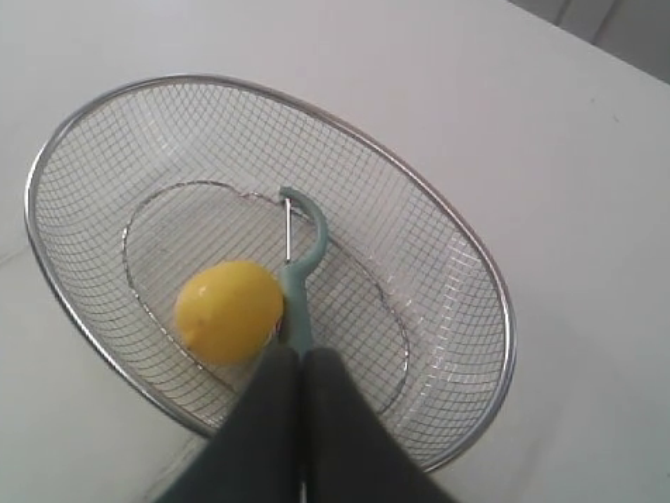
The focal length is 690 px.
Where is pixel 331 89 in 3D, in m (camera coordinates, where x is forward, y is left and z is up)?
(0.570, 0.003, 0.134)

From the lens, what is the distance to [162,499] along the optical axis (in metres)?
0.074

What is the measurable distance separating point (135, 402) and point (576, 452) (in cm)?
26.4

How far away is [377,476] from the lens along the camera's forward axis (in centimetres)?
7.9

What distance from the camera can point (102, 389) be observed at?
1.348 feet

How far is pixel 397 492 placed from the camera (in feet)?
0.251

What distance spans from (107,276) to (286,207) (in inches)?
5.19

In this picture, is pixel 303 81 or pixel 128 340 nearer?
pixel 128 340

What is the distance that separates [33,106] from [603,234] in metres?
0.438

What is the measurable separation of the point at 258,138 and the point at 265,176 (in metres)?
0.028

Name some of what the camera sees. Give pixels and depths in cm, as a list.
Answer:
- basket (408, 178): 45.4 cm
- peeler (306, 259): 46.7 cm
- lemon (227, 312): 38.8 cm

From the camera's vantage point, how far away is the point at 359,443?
0.285ft

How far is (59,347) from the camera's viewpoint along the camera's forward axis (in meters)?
0.421

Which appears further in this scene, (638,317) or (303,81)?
(303,81)

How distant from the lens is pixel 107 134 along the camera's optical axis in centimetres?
46.2

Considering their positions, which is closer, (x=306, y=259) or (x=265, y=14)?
(x=306, y=259)

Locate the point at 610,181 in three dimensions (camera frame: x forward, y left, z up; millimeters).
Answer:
(553, -212, 55)

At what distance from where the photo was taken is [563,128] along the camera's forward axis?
579 millimetres
